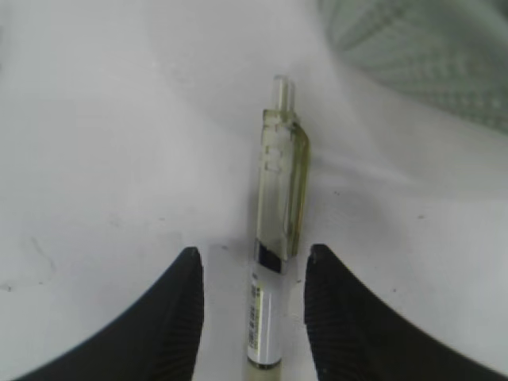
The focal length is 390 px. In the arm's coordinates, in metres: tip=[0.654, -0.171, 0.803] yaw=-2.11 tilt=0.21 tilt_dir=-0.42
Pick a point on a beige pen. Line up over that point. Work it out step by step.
Beige pen: pixel (278, 238)
Where the gripper would land: (251, 248)
Error right in the image ≈ 0.009 m
Error up in the image ≈ 0.003 m
Image right, in the arm's axes = (cos(yaw), sin(yaw)) = (cos(-2.11), sin(-2.11)) = (-0.513, -0.858)
Image up, in the arm's axes = (-sin(yaw), cos(yaw)) = (0.858, -0.513)
Move = error right · image right + error up · image up = 0.009 · (-0.513, -0.858) + 0.003 · (0.858, -0.513) = (-0.002, -0.009) m
Goal = tip + move = (0.654, -0.171) + (-0.002, -0.009) = (0.652, -0.180) m
Length of the move = √((-0.002)² + (-0.009)²) = 0.009 m
Lined up before moving (within 0.02 m)? 0.009 < 0.02, so yes
